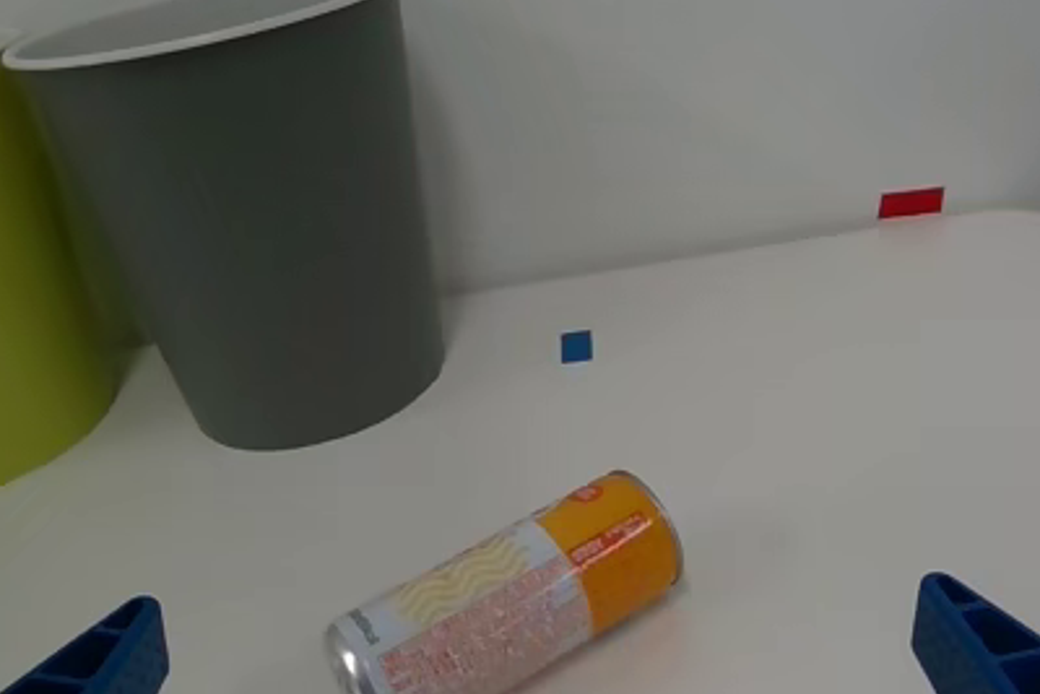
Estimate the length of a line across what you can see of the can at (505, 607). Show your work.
Actual span ≈ 5.4 cm
Opposite edges: (473, 547), (542, 675)
Span in pixels = √((542 − 473)² + (675 − 547)²) = 145 px
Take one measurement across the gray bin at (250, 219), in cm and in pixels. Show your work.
Actual span ≈ 17.3 cm
Opposite edges: (105, 257), (419, 176)
Span in pixels = √((419 − 105)² + (257 − 176)²) = 324 px
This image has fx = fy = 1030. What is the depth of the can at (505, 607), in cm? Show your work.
Depth = focal length × actual span / span in pixels = 1030 × 5.4 / 145 = 38.4 cm
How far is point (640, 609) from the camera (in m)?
0.400
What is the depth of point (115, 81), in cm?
45.3
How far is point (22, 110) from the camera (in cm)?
55.9
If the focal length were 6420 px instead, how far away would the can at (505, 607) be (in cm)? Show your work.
Depth = focal length × actual span / span in pixels = 6420 × 5.4 / 145 = 239.1 cm
